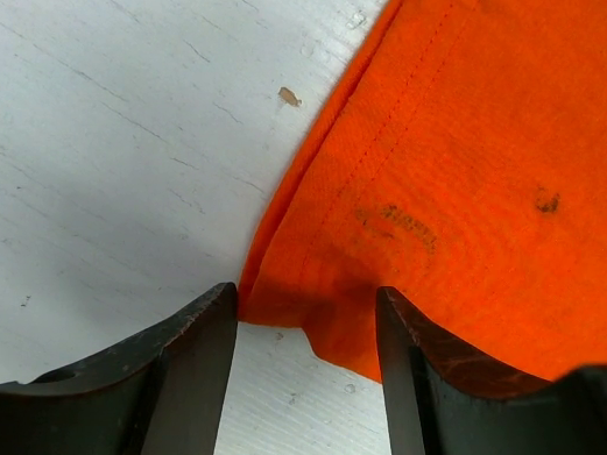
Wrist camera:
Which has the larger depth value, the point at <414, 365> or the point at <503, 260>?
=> The point at <503, 260>
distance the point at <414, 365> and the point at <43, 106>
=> ~125 millimeters
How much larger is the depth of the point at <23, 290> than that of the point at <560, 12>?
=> ~20 millimeters
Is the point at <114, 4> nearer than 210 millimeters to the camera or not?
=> Yep
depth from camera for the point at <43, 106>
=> ~136 millimeters
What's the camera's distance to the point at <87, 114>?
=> ~137 millimeters
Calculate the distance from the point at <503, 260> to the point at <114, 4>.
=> ~142 millimeters
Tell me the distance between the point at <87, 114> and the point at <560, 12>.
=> ~141 millimeters
